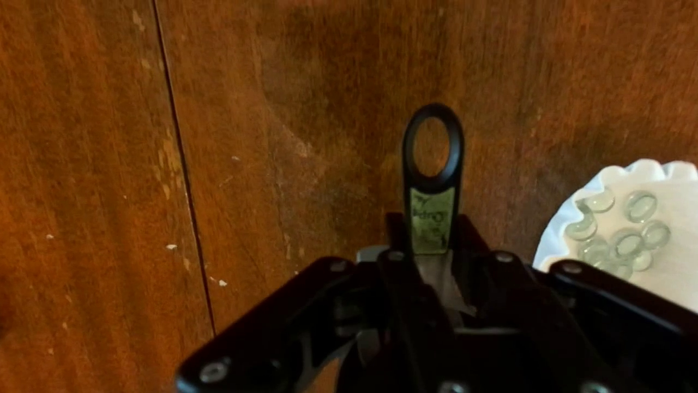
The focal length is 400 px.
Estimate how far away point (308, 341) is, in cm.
10.3
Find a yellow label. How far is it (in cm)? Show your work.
Position in the image: (432, 206)
Opposite edges: (411, 221), (451, 220)
Span in pixels = √((451 − 411)² + (221 − 220)²) = 40 px
Actual span ≈ 1.6 cm
Depth = focal length × actual span / span in pixels = 400 × 1.6 / 40 = 16.0 cm
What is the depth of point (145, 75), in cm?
21.5
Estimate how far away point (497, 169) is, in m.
0.25
